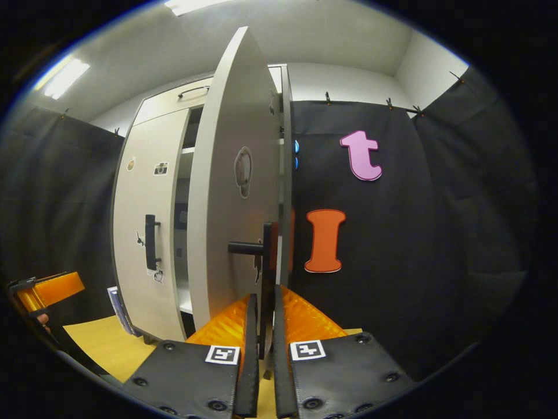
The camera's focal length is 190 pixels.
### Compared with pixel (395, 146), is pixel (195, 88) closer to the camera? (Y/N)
Y

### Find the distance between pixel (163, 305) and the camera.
roughly 8.1 inches

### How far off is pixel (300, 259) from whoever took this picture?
roughly 17.0 inches

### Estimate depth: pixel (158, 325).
roughly 8.0 inches

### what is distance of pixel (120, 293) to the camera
roughly 8.5 inches

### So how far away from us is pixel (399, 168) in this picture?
roughly 17.0 inches

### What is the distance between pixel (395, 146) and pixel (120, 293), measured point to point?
roughly 30.6 inches

